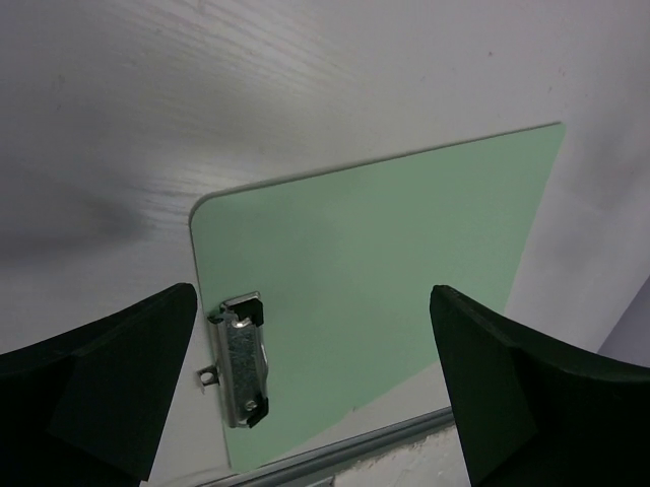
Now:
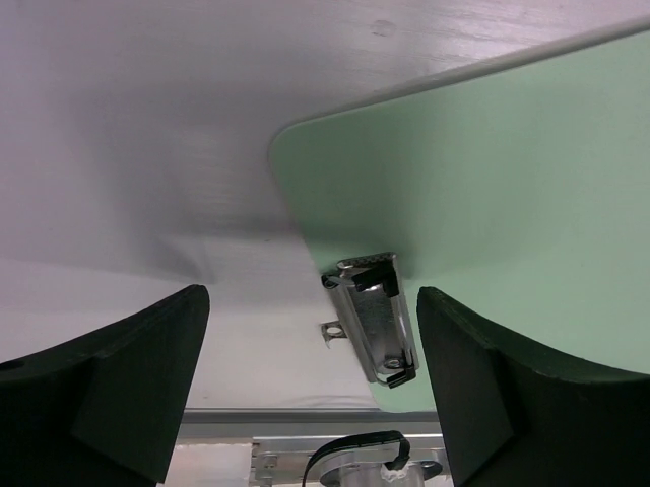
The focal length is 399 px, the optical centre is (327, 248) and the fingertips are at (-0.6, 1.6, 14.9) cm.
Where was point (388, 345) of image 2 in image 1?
[248, 385]
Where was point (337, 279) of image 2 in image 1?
[222, 315]
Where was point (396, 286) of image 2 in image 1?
[261, 317]
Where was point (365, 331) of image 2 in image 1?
[233, 370]
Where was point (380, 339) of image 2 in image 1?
[243, 378]
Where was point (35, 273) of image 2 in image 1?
out of view
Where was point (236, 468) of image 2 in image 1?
out of view
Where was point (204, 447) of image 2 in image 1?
out of view
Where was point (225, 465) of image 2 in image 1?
out of view
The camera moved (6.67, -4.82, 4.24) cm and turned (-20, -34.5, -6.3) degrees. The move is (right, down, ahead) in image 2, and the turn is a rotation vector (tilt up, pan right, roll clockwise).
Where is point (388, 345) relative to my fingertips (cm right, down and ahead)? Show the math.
In image 1: (248, 385)
Lens distortion: small
With the camera's turn undone = (248, 385) rotated by (20, 34.5, 6.3) degrees = (491, 245)
Parallax in x = 491 - 388 = 103 px
Pixels from centre = 491 - 327 = 164 px
Depth = (focal length * move right - pixels from centre * move ahead) / parallax = (399 * 6.67 - 164 * 4.24) / 103 = (2661.33 - 695.36) / 103 = 1965.97 / 103 = 19.1 cm
Right of the camera = (x - centre x) * depth / focal length = (388 - 327) * 19.1 / 399 = 2.9 cm
Down from the camera = (y - centre y) * depth / focal length = (345 - 248) * 19.1 / 399 = 4.6 cm
From the fingertips = (right, down, depth) - fingertips = (2.9, 4.6, 19.1) - (-0.6, 1.6, 14.9) = (3.5, 3.0, 4.2) cm
Between the fingers? no
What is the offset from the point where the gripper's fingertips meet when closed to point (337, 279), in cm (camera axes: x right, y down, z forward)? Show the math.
In image 1: (222, 315)
Lens distortion: small
With the camera's turn undone = (222, 315) rotated by (20, 34.5, 6.3) degrees = (474, 172)
Parallax in x = 474 - 337 = 137 px
Pixels from centre = 474 - 327 = 147 px
Depth = (focal length * move right - pixels from centre * move ahead) / parallax = (399 * 6.67 - 147 * 4.24) / 137 = (2661.33 - 623.28) / 137 = 2038.05 / 137 = 14.9 cm
Right of the camera = (x - centre x) * depth / focal length = (337 - 327) * 14.9 / 399 = 0.4 cm
Down from the camera = (y - centre y) * depth / focal length = (279 - 248) * 14.9 / 399 = 1.2 cm
From the fingertips = (right, down, depth) - fingertips = (0.4, 1.2, 14.9) - (-0.6, 1.6, 14.9) = (1.0, -0.4, 0.0) cm
Between the fingers? yes
